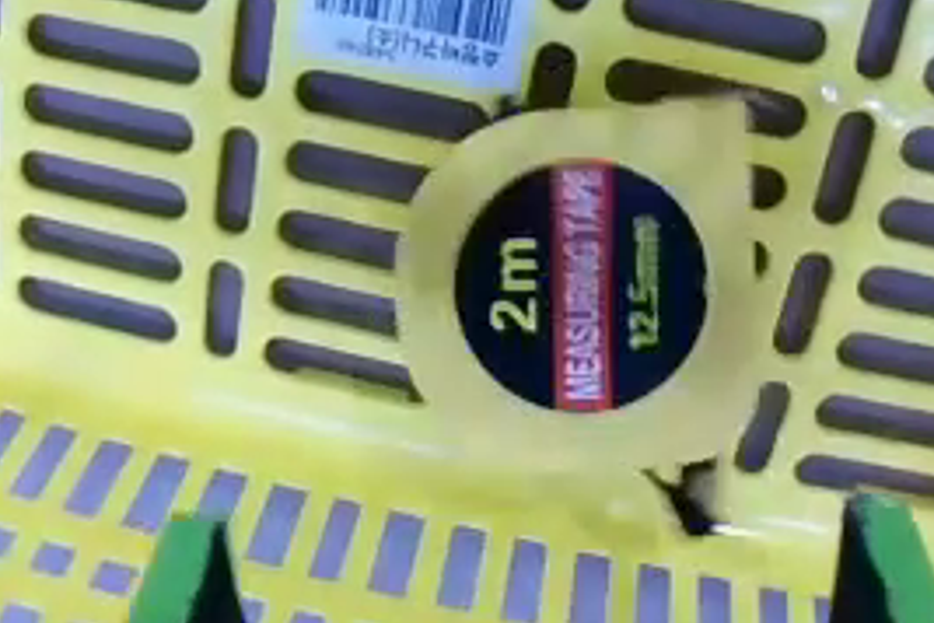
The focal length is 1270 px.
Determine the physical width of the tape measure.
=> 2.3 inches.
Range to the tape measure?
=> 8.1 inches.
